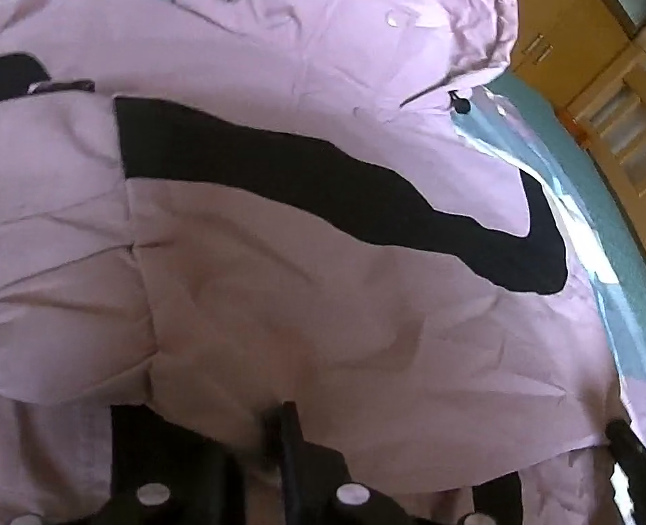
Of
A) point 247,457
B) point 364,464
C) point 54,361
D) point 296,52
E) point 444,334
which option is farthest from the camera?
point 296,52

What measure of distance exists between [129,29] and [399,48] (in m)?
0.21

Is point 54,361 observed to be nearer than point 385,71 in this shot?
Yes

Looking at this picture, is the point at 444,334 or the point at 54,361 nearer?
the point at 54,361

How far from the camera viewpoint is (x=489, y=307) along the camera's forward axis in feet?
0.71

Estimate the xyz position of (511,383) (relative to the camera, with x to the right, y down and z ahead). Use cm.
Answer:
(10.0, 5.9, 19.7)

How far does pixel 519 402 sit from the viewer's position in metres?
0.19

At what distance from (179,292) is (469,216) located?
0.20 metres

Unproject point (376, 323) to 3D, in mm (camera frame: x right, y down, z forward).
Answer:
(22, 24, 166)

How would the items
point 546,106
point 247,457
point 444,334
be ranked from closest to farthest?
point 247,457, point 444,334, point 546,106

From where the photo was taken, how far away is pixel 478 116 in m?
0.56

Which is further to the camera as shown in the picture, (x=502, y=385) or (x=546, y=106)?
(x=546, y=106)

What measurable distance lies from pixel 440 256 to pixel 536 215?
0.509 feet

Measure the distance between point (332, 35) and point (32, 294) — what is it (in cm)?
28.9

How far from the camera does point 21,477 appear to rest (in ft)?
0.27

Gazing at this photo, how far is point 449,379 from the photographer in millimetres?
174

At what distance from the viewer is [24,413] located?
0.09 metres

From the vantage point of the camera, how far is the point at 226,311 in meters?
0.13

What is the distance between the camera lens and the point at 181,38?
237 mm

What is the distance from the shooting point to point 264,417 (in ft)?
0.38

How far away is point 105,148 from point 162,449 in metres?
0.10

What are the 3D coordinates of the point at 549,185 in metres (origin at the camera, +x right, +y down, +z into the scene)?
(0.351, -0.125, 0.572)

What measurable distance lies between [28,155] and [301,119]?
171 mm
